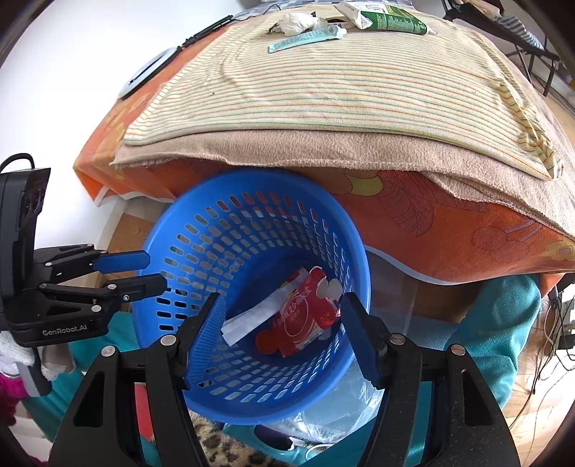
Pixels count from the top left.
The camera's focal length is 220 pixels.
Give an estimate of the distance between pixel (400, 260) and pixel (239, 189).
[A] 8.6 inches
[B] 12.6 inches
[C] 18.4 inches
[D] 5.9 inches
A
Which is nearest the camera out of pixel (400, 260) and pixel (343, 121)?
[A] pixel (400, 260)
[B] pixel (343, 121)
B
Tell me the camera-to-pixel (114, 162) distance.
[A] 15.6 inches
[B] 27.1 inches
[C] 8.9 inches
C
